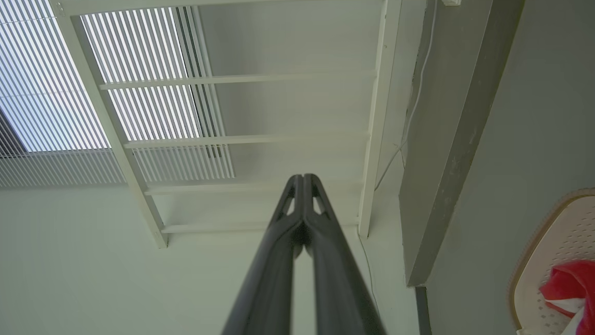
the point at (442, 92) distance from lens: 715 mm
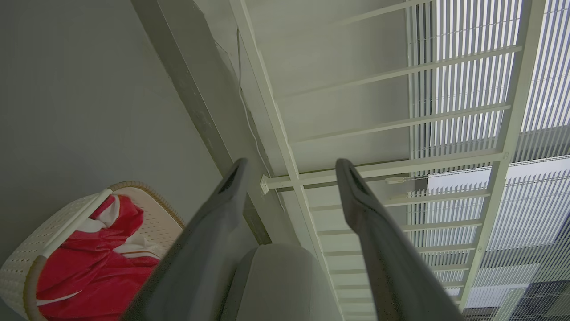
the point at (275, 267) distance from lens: 720 mm
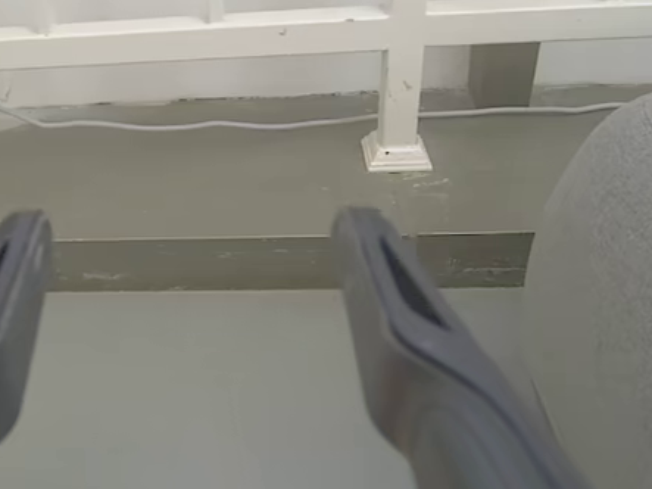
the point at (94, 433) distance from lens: 645 mm
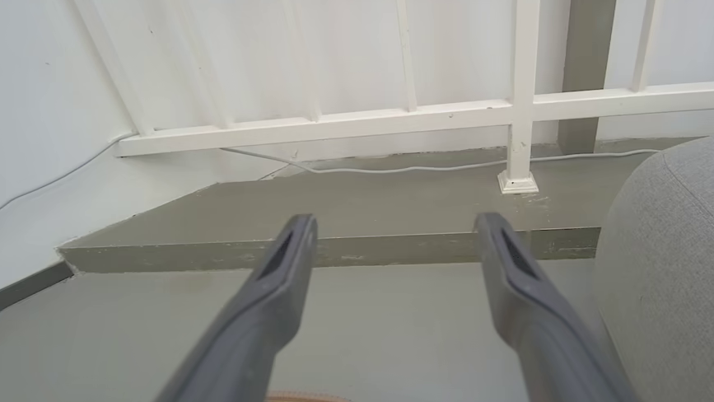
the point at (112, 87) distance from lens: 860 mm
